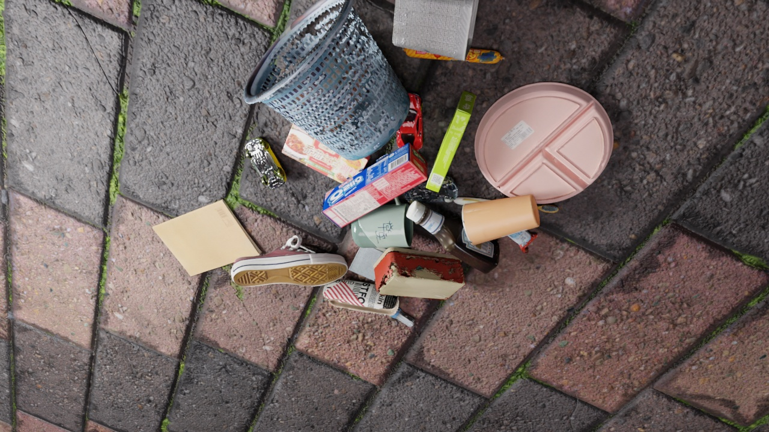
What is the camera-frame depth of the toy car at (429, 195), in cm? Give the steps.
Edge pixels: (405, 199), (456, 185)
True size across the view ≈ 10.0 cm
Size in the image = √((456 - 405)² + (199 - 185)²) = 53 px
Focal length ≈ 550 px
Depth = focal length × true size / size in the image = 550 × 10.0 / 53 = 103.8 cm
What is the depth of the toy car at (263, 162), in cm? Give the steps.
Edge pixels: (251, 139), (279, 186)
True size across the view ≈ 10.7 cm
Size in the image = √((279 - 251)² + (186 - 139)²) = 55 px
Depth = focal length × true size / size in the image = 550 × 10.7 / 55 = 107.0 cm
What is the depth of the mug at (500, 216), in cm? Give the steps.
Edge pixels: (463, 226), (537, 206)
True size across the view ≈ 13.7 cm
Size in the image = √((537 - 463)² + (226 - 206)²) = 77 px
Depth = focal length × true size / size in the image = 550 × 13.7 / 77 = 97.9 cm
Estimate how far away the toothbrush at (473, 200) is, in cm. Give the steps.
Edge pixels: (452, 200), (558, 210)
True size across the view ≈ 19.6 cm
Size in the image = √((558 - 452)² + (210 - 200)²) = 106 px
Depth = focal length × true size / size in the image = 550 × 19.6 / 106 = 101.7 cm
